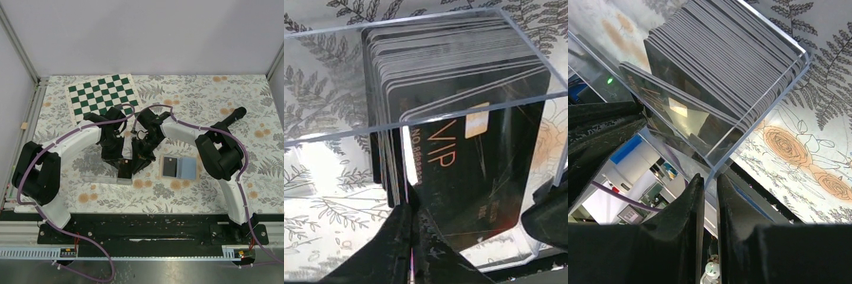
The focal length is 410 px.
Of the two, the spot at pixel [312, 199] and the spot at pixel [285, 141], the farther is the spot at pixel [312, 199].
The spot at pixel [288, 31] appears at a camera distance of 15 cm.
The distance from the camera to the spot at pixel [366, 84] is 17 cm.
